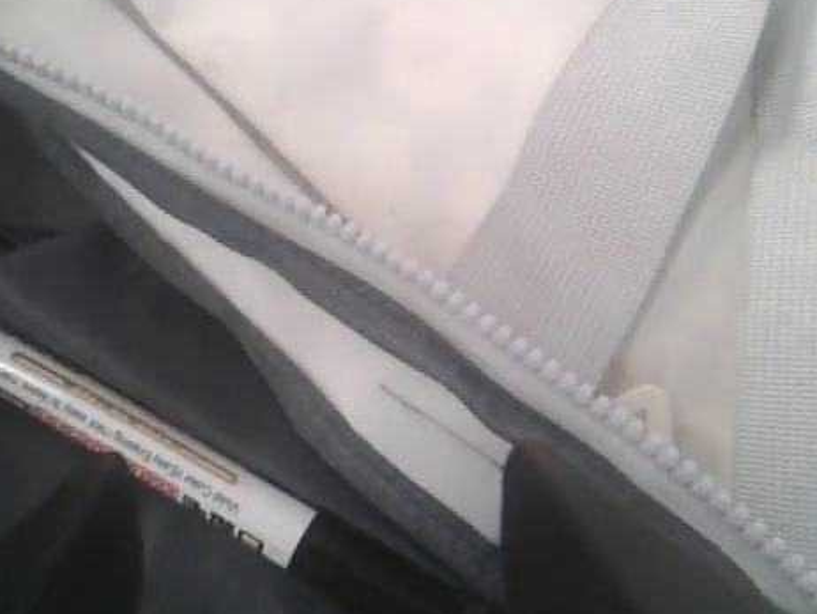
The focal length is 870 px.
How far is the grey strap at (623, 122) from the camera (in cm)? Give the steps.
Physical span ≈ 4.0 cm
Edge pixels: (555, 85), (704, 166)
Span in the image = √((704 − 555)² + (166 − 85)²) = 170 px
Distance = focal length × physical span ÷ span in the image = 870 × 4.0 ÷ 170 = 20.5 cm
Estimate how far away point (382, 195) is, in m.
0.214
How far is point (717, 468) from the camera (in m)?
0.183
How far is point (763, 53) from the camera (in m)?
0.208
